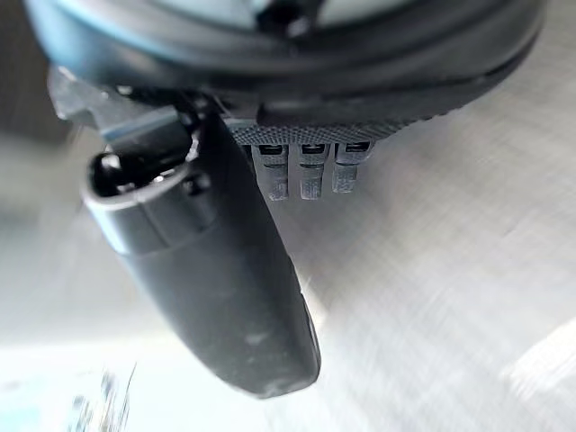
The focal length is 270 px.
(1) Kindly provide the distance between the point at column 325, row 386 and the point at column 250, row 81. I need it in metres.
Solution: 0.837
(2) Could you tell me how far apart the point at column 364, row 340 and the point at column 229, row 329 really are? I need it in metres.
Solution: 0.689
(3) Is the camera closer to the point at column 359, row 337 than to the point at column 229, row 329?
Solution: no
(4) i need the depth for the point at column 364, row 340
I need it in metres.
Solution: 0.664
